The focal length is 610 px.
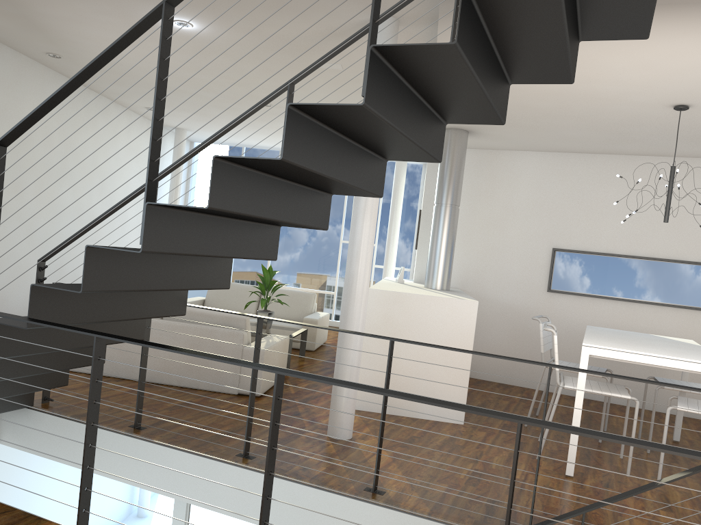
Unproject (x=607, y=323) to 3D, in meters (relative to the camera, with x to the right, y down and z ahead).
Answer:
(2.29, 0.40, 5.40)

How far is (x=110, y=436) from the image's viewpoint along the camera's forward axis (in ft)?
10.7

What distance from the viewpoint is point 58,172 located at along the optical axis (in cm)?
571

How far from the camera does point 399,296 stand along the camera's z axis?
413 centimetres

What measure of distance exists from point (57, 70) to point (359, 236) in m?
3.75

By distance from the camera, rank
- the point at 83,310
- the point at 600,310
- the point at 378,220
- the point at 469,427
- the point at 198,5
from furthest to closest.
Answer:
the point at 378,220, the point at 600,310, the point at 469,427, the point at 198,5, the point at 83,310

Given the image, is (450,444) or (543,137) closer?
(450,444)

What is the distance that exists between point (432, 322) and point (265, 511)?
2.48 meters

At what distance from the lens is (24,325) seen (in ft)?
7.48

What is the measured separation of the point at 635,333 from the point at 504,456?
4.85 ft

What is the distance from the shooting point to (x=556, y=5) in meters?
1.70

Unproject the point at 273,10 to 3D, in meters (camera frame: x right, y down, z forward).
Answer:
(-0.44, -1.54, 3.48)

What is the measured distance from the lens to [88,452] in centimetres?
205

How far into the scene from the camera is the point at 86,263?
2122 millimetres

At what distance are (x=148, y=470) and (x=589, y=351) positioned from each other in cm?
240

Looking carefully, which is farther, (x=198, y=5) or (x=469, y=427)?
(x=469, y=427)

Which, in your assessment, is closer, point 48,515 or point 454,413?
point 454,413

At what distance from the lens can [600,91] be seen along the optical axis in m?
3.63

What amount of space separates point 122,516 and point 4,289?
3.96m

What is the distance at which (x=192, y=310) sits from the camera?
428 cm

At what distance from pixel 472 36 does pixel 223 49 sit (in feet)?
9.75

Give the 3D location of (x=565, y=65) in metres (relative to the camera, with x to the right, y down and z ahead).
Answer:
(0.77, -0.76, 2.18)

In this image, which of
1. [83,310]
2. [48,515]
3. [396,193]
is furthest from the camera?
[396,193]
